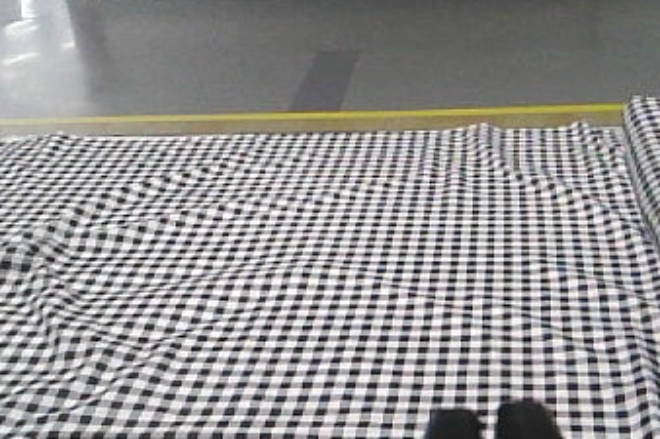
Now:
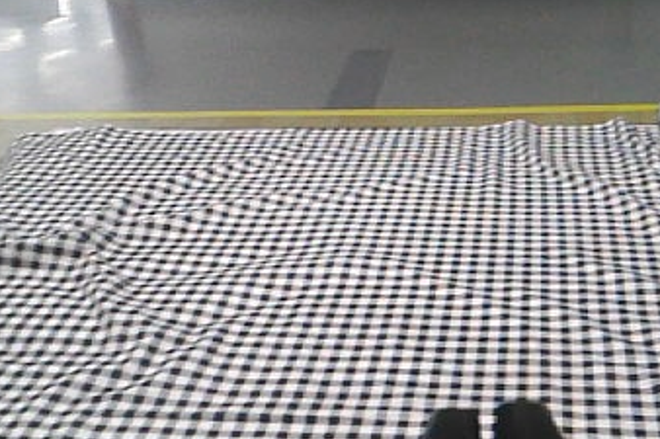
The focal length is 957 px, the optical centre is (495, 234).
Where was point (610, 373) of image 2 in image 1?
[572, 383]
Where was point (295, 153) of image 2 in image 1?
[255, 159]
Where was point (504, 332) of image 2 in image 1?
[465, 342]
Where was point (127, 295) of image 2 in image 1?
[76, 310]
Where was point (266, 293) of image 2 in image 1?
[221, 306]
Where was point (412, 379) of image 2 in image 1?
[370, 393]
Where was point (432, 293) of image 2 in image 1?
[392, 303]
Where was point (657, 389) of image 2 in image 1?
[619, 398]
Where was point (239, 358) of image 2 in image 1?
[191, 374]
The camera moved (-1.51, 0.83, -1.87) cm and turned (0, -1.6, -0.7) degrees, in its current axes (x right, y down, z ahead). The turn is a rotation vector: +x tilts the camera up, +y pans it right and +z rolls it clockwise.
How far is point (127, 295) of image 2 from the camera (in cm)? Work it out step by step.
Match in image 1: (76, 310)
Lens distortion: small
Corrected for the turn = (76, 310) rotated by (0, 1.6, 0.7) degrees = (107, 304)
Shift in x = 107 - 127 = -20 px
Pixels from centre = 107 - 495 = -388 px
Depth = (focal length × move right - pixels from centre × move ahead) / shift = (957 × (-1.51) - (-388) × (-1.87)) / (-20) = (-1445.07 - 725.56) / (-20) = -2170.63 / (-20) = 108.5 cm
